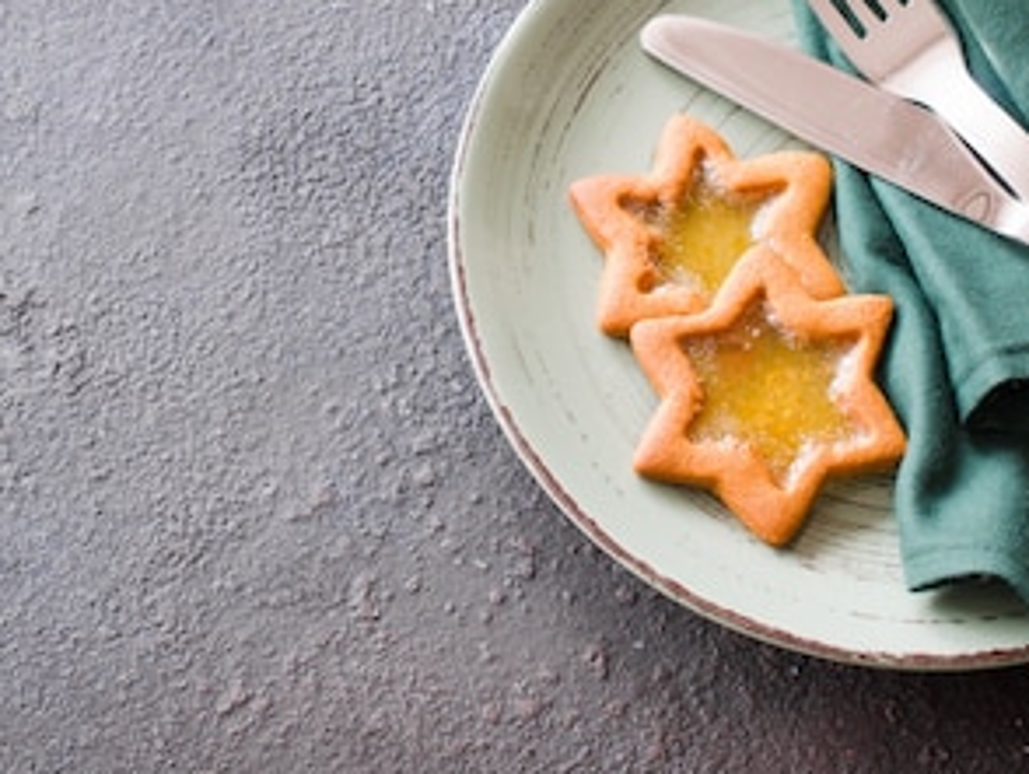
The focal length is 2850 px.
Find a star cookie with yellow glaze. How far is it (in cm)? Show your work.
Position in the image: (768, 397)
Edge pixels: (649, 478), (890, 309)
Apparent size = sqrt((890 - 649)^2 + (478 - 309)^2) = 294 px
Actual size ≈ 7.0 cm
Distance = focal length * actual size / apparent size = 2850 * 7.0 / 294 = 67.9 cm
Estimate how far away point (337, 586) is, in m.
0.721
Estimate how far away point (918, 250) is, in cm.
67.6
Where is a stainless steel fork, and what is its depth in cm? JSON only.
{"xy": [1023, 162], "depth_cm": 67.6}
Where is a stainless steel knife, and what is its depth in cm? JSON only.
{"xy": [1013, 218], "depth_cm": 67.4}
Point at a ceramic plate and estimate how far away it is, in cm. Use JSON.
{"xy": [554, 267], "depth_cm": 69.8}
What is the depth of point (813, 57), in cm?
69.7
